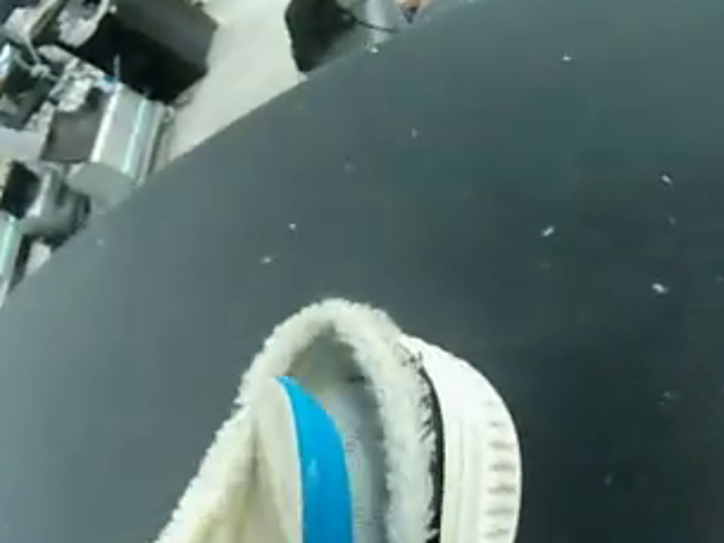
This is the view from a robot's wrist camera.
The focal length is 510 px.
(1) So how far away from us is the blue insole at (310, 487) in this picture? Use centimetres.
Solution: 9.7 centimetres from the camera.
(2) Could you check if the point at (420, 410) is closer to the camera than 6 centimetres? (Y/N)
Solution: N
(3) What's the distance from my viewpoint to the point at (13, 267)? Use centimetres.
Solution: It's 252.6 centimetres away.
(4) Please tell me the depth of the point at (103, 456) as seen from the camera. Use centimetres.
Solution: I'd say 24.7 centimetres.
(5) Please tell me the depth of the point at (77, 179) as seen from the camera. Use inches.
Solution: Depth: 67.4 inches.
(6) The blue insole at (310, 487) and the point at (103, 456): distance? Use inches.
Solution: About 8.3 inches, straight-line.
